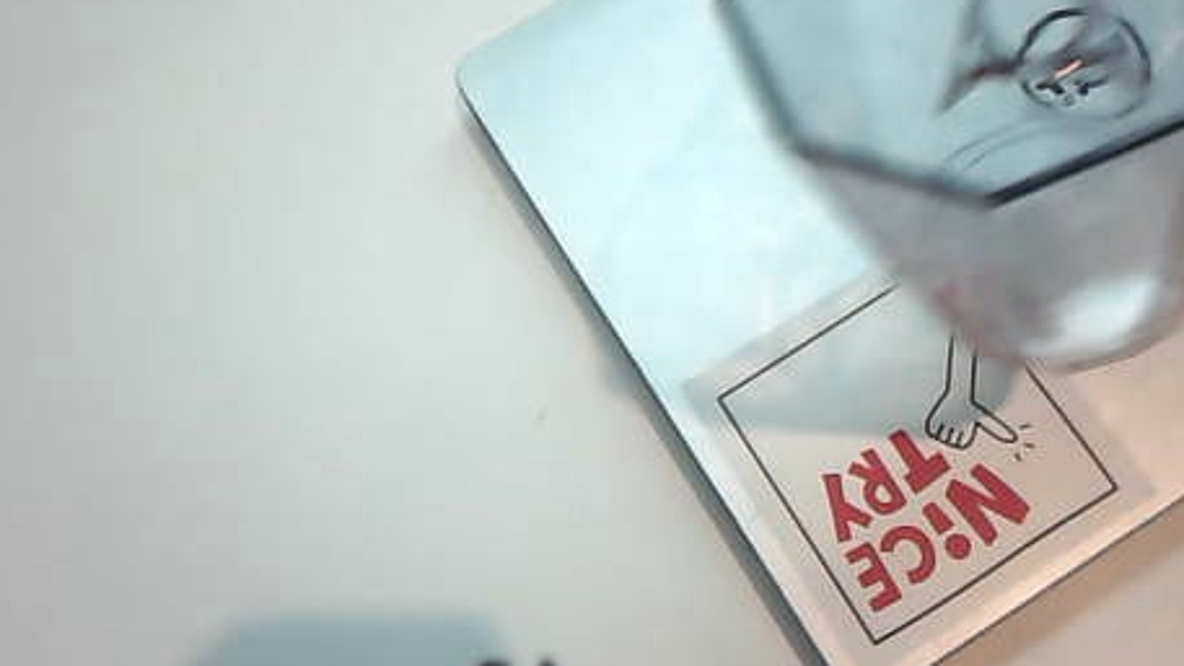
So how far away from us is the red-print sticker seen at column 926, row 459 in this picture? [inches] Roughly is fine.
13

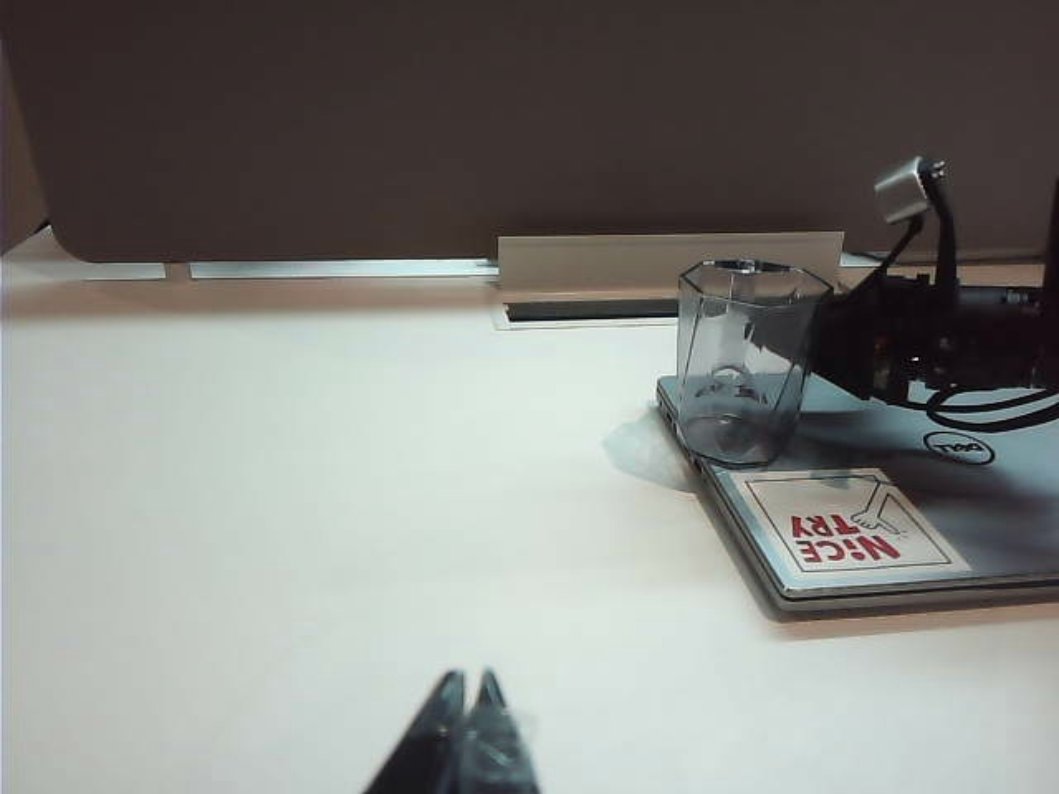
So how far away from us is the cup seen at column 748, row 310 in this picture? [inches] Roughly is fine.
16

